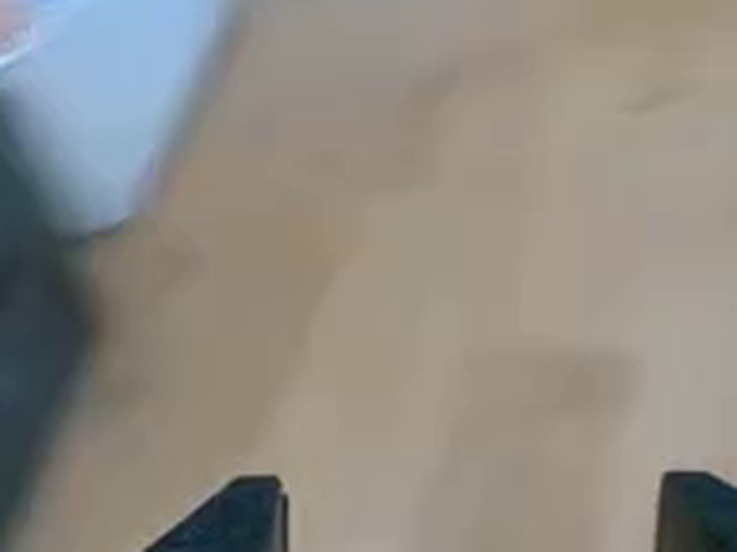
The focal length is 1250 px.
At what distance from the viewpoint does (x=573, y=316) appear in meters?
0.35

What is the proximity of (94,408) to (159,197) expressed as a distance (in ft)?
0.27

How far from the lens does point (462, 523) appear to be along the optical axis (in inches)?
12.54

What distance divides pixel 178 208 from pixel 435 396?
0.12 m

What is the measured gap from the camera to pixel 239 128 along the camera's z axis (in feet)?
1.41

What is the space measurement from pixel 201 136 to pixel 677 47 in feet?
0.53

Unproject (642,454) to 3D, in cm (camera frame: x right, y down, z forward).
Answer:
(7.0, 4.6, 31.8)

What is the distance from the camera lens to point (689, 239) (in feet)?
1.16

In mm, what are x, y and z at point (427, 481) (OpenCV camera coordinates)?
(16, 54, 329)

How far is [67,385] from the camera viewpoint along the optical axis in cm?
36.9

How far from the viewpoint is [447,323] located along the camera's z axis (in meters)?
0.36

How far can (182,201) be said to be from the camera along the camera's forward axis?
1.362 feet

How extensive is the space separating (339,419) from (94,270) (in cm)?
10.8

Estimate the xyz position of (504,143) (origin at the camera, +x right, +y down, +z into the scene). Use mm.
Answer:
(43, -41, 393)

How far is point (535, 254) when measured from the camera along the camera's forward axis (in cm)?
36.5

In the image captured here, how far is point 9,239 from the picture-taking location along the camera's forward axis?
0.33m
